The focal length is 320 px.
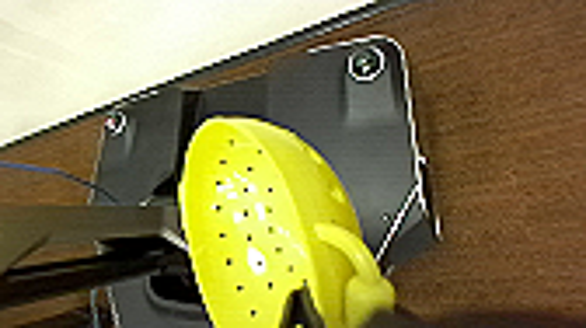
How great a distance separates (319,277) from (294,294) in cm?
1.1

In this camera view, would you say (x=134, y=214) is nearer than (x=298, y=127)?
Yes

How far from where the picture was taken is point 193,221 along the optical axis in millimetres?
211

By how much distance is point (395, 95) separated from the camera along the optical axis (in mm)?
454

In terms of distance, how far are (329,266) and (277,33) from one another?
79.3 centimetres

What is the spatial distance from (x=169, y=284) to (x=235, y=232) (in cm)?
40.8

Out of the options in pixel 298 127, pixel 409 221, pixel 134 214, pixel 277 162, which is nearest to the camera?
pixel 277 162

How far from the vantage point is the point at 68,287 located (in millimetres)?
261

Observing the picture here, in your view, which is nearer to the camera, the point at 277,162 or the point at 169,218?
the point at 277,162

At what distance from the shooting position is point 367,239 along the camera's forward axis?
41.4cm

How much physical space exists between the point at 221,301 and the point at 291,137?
0.384ft

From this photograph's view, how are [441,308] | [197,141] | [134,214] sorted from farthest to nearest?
[441,308] → [134,214] → [197,141]

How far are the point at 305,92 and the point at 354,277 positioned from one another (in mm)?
423

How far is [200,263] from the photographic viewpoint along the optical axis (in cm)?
20.7

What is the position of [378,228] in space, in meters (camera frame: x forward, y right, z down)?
(0.411, 0.112, 0.084)

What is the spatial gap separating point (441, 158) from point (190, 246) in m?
0.484

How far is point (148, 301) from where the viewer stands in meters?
0.546

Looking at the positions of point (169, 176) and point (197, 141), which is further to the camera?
point (169, 176)

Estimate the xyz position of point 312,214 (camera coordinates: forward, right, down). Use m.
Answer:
(0.129, 0.008, 0.021)

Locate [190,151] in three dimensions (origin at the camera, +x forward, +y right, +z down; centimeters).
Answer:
(20.5, -6.6, -0.8)

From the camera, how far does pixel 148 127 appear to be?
652 millimetres

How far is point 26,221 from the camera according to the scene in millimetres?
242

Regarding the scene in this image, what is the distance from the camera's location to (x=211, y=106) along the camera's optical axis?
0.655 metres
